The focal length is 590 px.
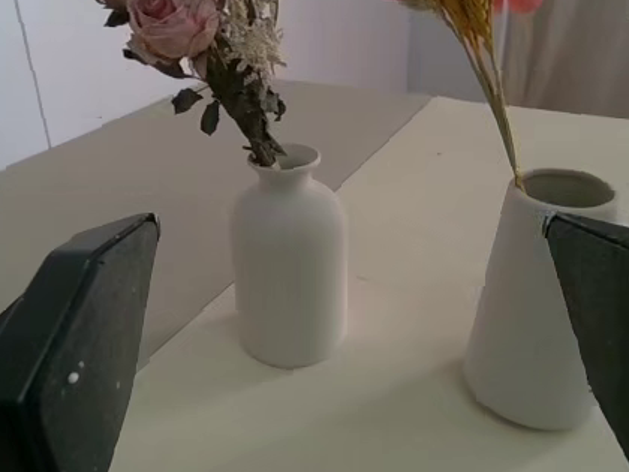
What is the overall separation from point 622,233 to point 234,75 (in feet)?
0.844

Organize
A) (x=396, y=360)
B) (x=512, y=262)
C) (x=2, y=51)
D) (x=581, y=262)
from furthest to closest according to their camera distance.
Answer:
(x=2, y=51)
(x=396, y=360)
(x=512, y=262)
(x=581, y=262)

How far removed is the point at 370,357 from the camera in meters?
0.418

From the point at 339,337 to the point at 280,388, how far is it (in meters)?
0.057

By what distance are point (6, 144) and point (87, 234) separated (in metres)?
0.761

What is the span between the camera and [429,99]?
0.937 m

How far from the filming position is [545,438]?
351 millimetres

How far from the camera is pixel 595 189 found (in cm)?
32.4

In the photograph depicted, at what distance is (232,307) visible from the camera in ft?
1.542

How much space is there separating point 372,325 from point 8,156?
0.564 meters

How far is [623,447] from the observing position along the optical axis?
86 millimetres

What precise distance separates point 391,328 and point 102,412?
0.378 meters

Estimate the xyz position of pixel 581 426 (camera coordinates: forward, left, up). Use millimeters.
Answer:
(358, -157, -112)

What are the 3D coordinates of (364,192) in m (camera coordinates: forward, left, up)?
(0.644, -0.054, 0.048)

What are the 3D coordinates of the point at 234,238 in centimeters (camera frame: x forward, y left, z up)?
(38.0, 5.2, -0.2)

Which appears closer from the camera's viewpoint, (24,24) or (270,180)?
(270,180)

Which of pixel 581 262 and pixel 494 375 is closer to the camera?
pixel 581 262

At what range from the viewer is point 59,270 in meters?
0.074

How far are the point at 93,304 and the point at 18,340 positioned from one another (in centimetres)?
1.1

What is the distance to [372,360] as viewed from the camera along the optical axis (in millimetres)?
415

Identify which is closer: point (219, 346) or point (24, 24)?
point (219, 346)

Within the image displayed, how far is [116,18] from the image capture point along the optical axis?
0.959ft

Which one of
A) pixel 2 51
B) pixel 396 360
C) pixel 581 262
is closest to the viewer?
pixel 581 262
